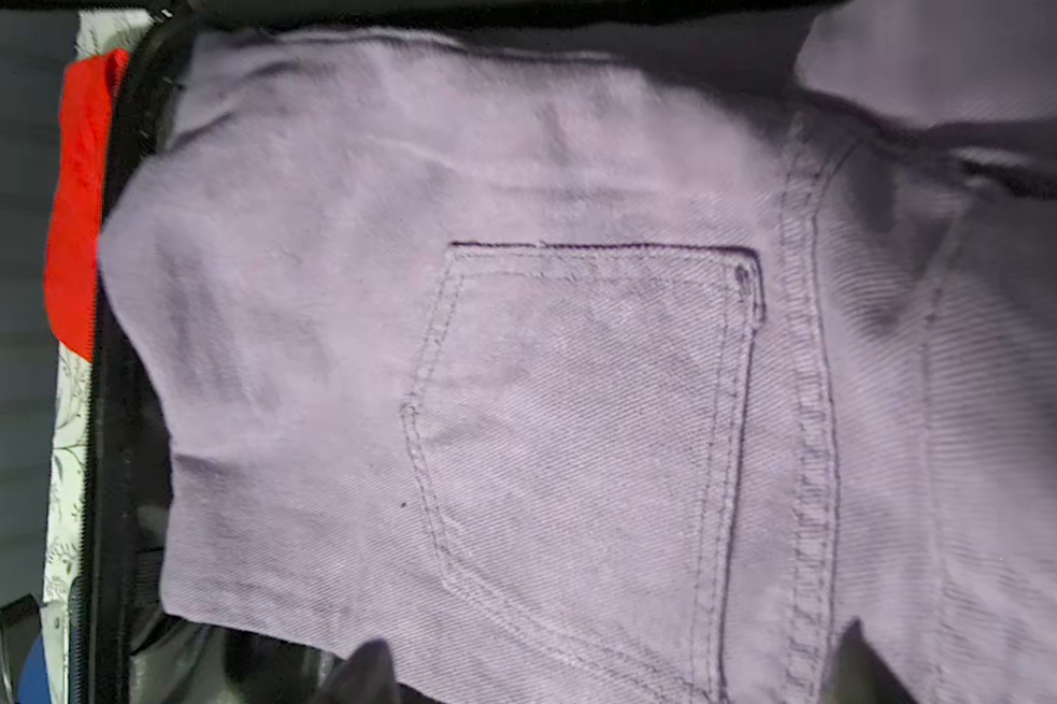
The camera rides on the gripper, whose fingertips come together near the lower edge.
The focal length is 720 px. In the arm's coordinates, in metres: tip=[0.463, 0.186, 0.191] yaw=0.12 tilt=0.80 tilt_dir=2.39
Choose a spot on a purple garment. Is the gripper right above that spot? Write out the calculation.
Purple garment: at (634, 377)
Going straight down, the gripper lands at: (827, 535)
Offset right in the picture ≈ -0.056 m
Offset up in the picture ≈ 0.034 m
Picture right, in the arm's axes = (cos(yaw), sin(yaw)) = (cos(0.12), sin(0.12)) = (0.993, 0.120)
Picture up, in the arm's axes = (-sin(yaw), cos(yaw)) = (-0.120, 0.993)
Move = offset right × picture right + offset up × picture up = -0.056 × (0.993, 0.120) + 0.034 × (-0.120, 0.993) = (-0.060, 0.027) m
Target = tip + move = (0.463, 0.186) + (-0.060, 0.027) = (0.403, 0.213) m
Distance to move = √((-0.060)² + 0.027²) = 0.066 m
Lined up (within 0.02 m)? 0.066 ≥ 0.02, so no
